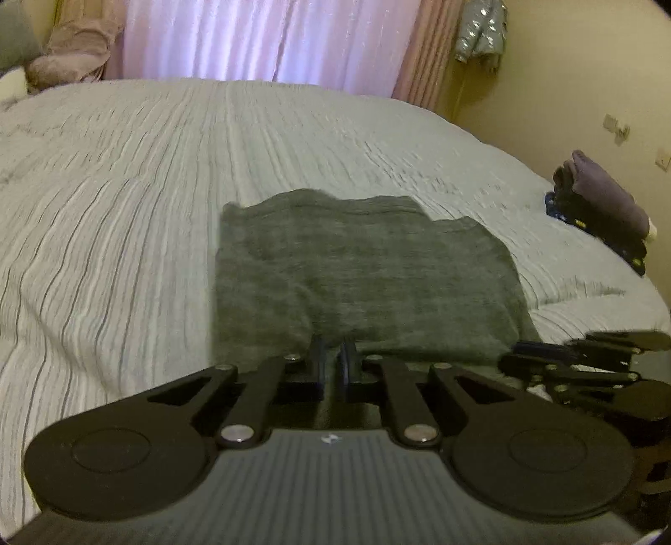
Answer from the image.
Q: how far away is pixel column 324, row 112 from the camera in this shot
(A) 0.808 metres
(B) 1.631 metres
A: A
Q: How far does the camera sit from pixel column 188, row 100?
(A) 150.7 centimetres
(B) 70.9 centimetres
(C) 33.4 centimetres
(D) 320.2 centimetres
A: B
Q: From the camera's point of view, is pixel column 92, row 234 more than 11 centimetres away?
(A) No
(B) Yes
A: B
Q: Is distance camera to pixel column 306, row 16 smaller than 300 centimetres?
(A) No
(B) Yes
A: B
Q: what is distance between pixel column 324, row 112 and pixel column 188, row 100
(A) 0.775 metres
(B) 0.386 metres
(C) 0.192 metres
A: B
